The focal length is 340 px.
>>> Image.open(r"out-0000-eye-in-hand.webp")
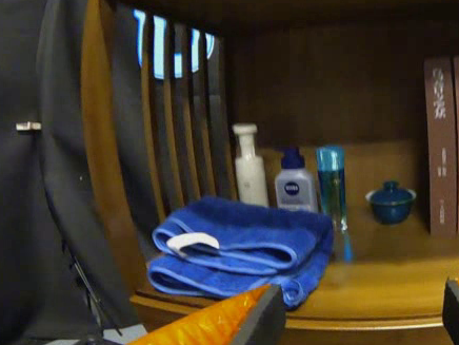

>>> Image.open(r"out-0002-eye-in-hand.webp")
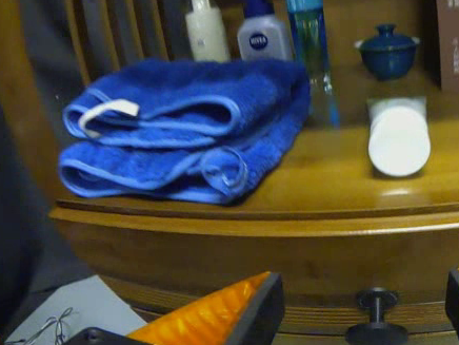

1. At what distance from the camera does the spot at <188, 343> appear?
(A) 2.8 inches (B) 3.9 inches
B
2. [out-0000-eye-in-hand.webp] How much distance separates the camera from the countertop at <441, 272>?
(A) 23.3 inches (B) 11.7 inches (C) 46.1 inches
B
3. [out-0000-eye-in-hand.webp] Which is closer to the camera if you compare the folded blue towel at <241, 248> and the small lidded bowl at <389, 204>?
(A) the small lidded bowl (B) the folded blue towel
B
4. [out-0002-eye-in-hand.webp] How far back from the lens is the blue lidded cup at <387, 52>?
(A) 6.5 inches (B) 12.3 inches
B
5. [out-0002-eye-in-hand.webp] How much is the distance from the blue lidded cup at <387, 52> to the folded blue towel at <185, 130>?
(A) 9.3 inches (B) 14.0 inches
A
